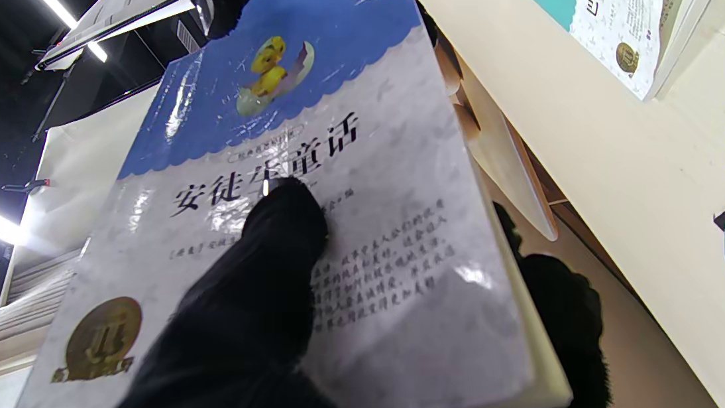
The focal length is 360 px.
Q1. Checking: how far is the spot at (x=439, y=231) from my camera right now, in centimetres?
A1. 8.3cm

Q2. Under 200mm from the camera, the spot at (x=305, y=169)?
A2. Yes

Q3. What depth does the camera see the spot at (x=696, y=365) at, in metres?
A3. 0.380m

